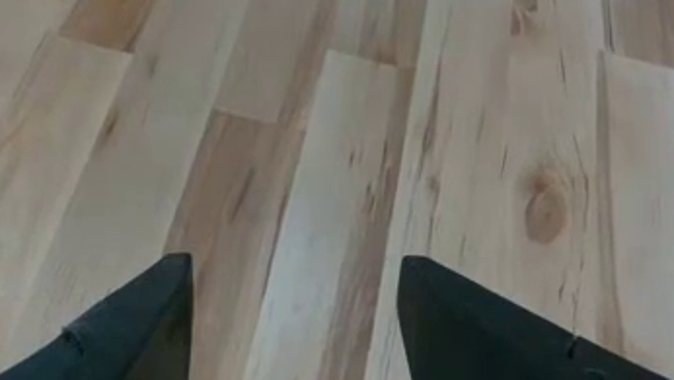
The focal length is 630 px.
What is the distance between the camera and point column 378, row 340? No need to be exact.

Estimated at 25 cm.

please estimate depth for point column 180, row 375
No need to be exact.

Roughly 9 cm.

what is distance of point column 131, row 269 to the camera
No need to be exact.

That's 24 cm.

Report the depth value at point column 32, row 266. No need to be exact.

Around 23 cm.

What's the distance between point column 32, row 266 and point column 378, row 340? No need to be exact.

I'd say 14 cm.

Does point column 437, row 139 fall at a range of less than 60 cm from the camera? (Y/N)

Y

